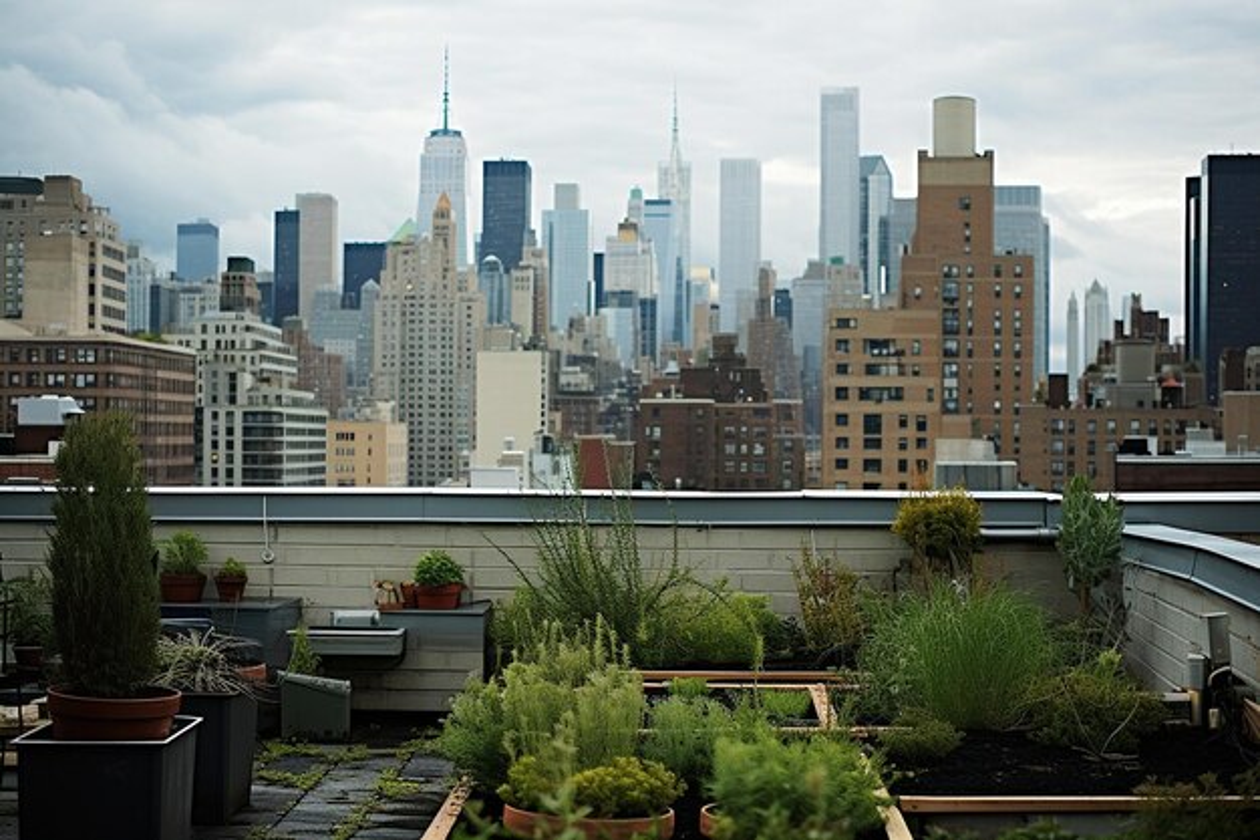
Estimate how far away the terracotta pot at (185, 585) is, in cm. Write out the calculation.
Edge pixels: (159, 587), (204, 587)
Actual size ≈ 21.7 cm
Size in pixels = 204 − 159 = 45 px
Focal length ≈ 1670 px
Depth = focal length × actual size / size in pixels = 1670 × 21.7 / 45 = 805.3 cm
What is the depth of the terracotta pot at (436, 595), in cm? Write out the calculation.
Edge pixels: (414, 592), (464, 589)
Actual size ≈ 23.8 cm
Size in pixels = √((464 − 414)² + (592 − 589)²) = 50 px
Depth = focal length × actual size / size in pixels = 1670 × 23.8 / 50 = 794.9 cm
